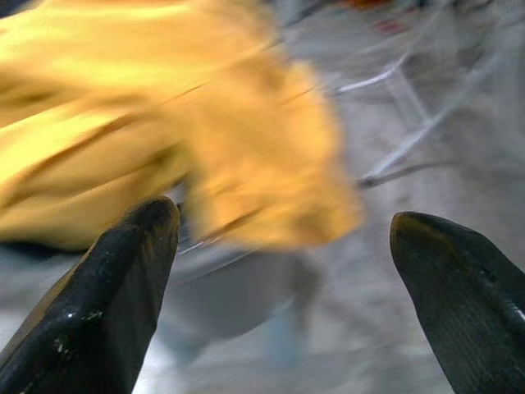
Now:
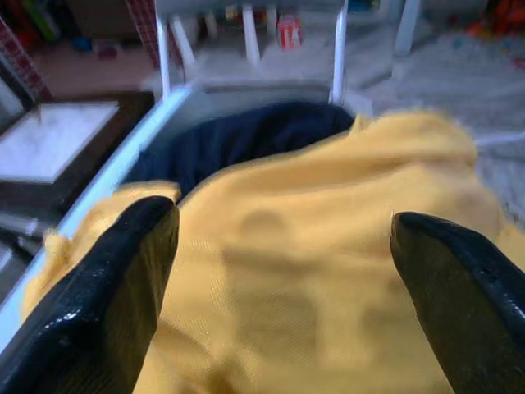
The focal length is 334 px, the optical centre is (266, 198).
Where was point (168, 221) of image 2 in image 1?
on the gripper
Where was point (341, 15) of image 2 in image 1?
out of view
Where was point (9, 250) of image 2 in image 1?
out of view
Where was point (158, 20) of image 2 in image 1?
out of view
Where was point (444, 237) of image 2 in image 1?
on the gripper
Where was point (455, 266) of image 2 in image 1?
on the gripper
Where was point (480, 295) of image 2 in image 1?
on the gripper
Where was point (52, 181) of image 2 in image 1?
out of view
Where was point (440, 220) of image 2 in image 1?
on the gripper
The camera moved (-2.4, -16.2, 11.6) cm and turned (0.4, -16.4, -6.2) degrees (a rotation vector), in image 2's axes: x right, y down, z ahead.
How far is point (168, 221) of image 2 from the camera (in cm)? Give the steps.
Match in image 1: it moves with the camera, so can't triangulate
Depth ~ 9.5 cm
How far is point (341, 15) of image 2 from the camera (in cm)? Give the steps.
Match in image 1: out of view, so can't triangulate
Depth ~ 63.3 cm
